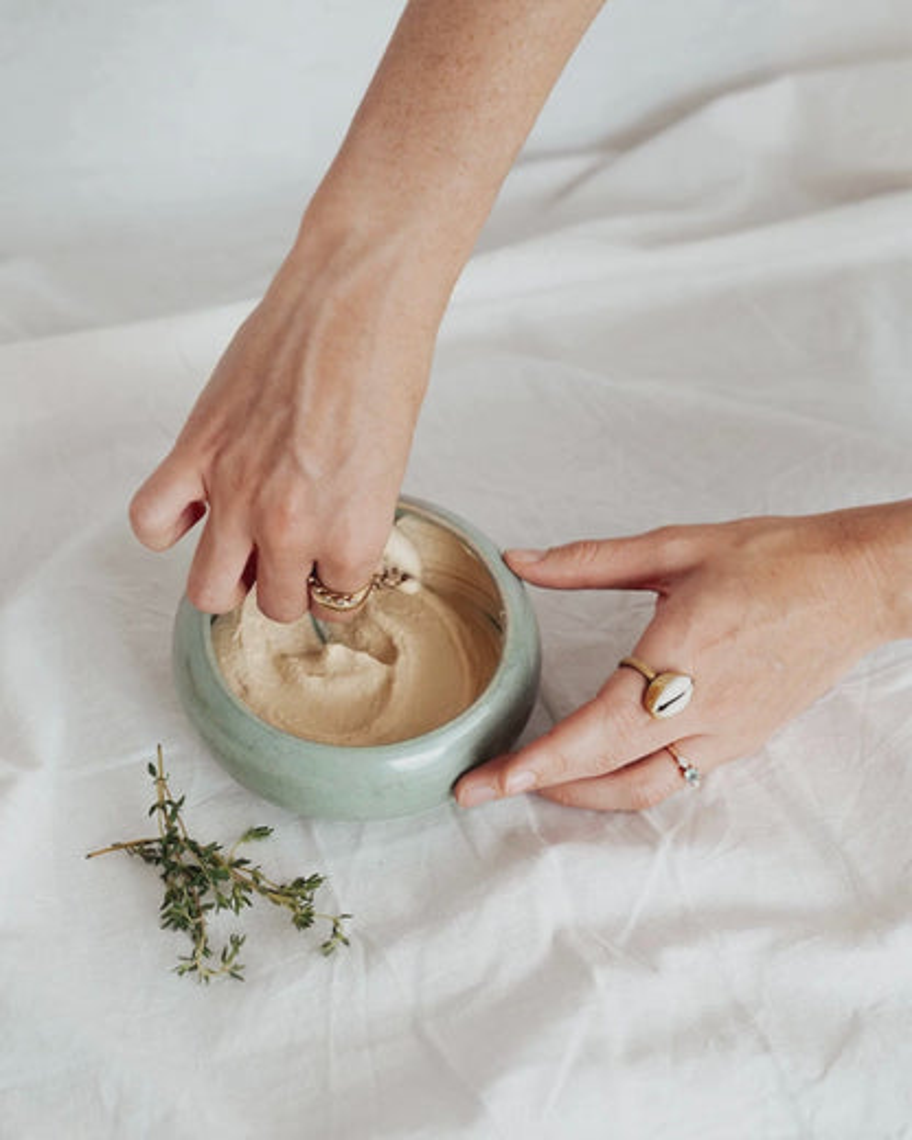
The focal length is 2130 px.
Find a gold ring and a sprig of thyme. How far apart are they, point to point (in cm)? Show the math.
Gold ring: at (663, 689), depth ≈ 72.5 cm
Sprig of thyme: at (215, 886), depth ≈ 71.5 cm
Offset in the image plane ≈ 16.5 cm
Depth offset = 72.5 − 71.5 = 1.0 cm
Total distance = √(offset in the image plane² + depth offset²) = √(16.5² + 1.0²) = 16.5 cm
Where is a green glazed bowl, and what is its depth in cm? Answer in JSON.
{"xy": [389, 761], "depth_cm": 71.0}
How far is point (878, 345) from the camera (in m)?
0.962
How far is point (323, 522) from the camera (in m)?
0.692
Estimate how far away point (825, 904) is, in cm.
74.0
